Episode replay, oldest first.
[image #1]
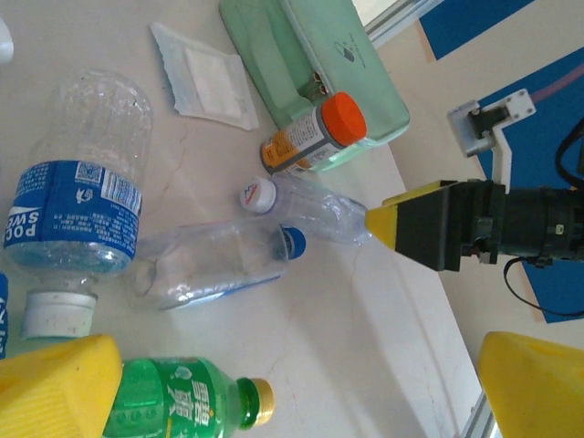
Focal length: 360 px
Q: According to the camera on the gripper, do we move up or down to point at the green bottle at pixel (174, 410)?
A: Down.
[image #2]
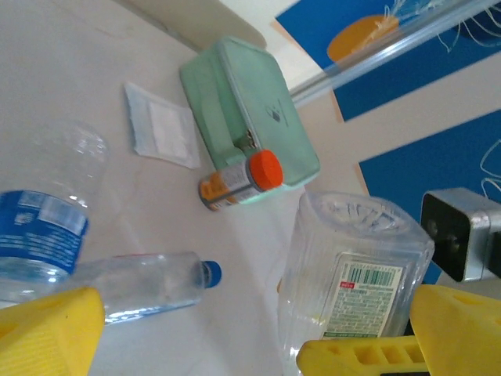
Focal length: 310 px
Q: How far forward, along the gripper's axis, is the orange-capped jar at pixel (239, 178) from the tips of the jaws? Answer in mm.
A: 289 mm.
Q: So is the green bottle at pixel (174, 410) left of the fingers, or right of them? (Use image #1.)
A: Left.
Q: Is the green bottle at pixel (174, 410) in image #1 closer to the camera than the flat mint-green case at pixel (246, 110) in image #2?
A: Yes.
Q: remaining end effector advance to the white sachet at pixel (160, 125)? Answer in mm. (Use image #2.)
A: 329 mm.
